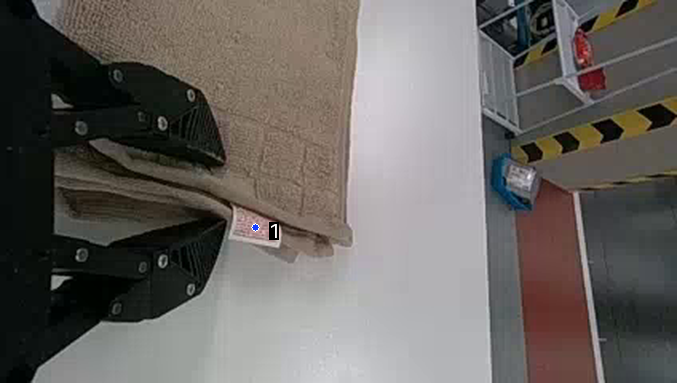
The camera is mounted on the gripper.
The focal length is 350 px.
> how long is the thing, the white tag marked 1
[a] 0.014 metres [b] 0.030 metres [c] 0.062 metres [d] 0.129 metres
b
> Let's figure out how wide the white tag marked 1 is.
0.016 metres
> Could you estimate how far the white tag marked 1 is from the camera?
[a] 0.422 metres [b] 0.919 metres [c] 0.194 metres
c
